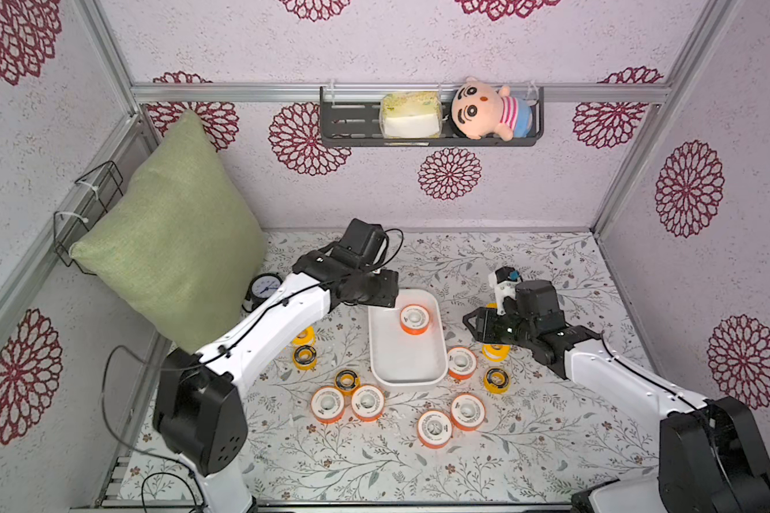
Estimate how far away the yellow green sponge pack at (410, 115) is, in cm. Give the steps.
Opposite edges: (378, 115), (442, 115)
Real size ≈ 13.6 cm
Size in pixels = 442 - 378 = 64 px
Focal length ≈ 430 px
Depth = focal length × real size / size in pixels = 430 × 13.6 / 64 = 91.4 cm
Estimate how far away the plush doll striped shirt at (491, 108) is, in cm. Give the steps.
Opposite edges: (450, 106), (532, 110)
Real size ≈ 17.4 cm
Size in pixels = √((532 - 450)² + (110 - 106)²) = 82 px
Depth = focal length × real size / size in pixels = 430 × 17.4 / 82 = 91.2 cm
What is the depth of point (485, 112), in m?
0.86
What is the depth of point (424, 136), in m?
0.92
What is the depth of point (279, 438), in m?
0.87
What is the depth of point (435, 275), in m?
1.14
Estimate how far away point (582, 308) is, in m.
1.07
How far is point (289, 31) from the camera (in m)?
0.87
